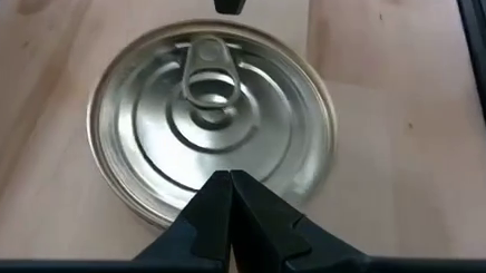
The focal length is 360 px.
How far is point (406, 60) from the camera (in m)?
0.201
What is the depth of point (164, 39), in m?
0.137
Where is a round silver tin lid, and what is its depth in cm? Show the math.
Pixel: (211, 101)
Opposite edges: (89, 139), (328, 96)
Apparent size = √((328 - 89)² + (139 - 96)²) = 243 px
Physical size ≈ 8.6 cm
Distance from the camera = focal length · physical size / apparent size = 360 · 8.6 / 243 = 12.7 cm
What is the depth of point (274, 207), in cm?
7.9
